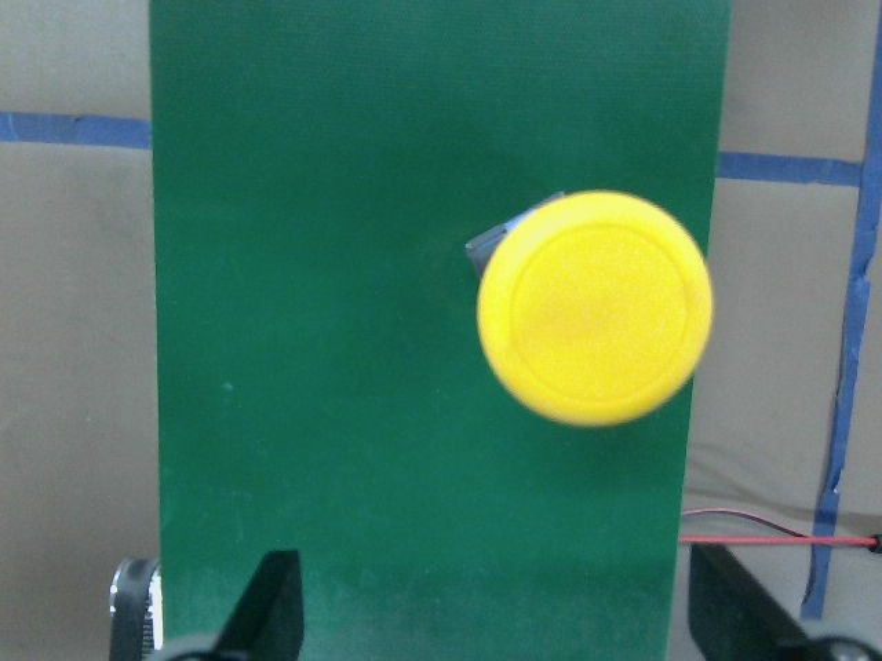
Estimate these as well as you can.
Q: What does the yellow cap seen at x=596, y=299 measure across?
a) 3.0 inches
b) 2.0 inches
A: b)
